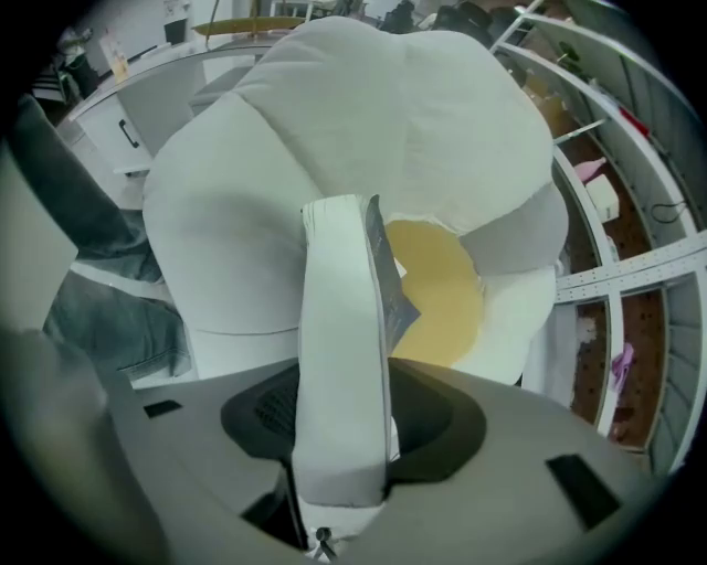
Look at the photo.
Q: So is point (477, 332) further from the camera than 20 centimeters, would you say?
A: Yes
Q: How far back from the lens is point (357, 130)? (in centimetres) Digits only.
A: 16
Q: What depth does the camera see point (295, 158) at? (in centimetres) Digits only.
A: 16
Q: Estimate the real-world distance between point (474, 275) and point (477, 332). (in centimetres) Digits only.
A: 16
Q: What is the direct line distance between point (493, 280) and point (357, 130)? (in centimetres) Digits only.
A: 51
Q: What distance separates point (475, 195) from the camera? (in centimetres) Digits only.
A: 31
